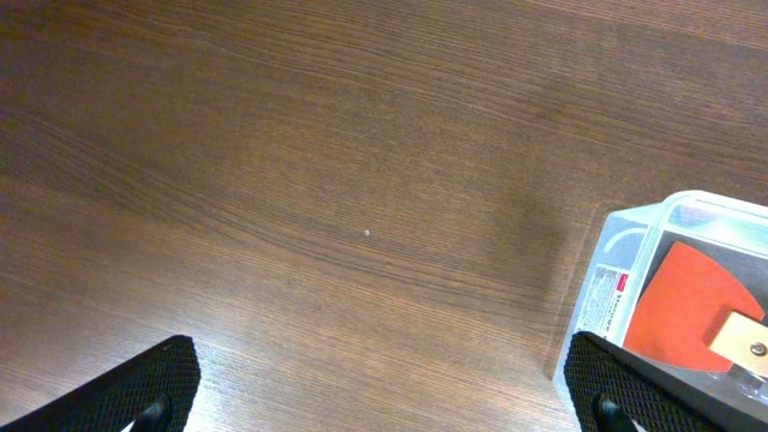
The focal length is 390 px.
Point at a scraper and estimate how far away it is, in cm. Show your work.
Position in the image: (685, 300)
Edges: (692, 368), (726, 271)
Size in the image = sqrt((726 - 692)^2 + (368 - 271)^2) = 103 px
Actual size ≈ 8.1 cm
Distance from the camera = focal length * actual size / size in the image = 390 * 8.1 / 103 = 30.7 cm
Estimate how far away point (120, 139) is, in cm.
38.4
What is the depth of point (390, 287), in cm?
35.2
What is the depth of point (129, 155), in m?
0.38
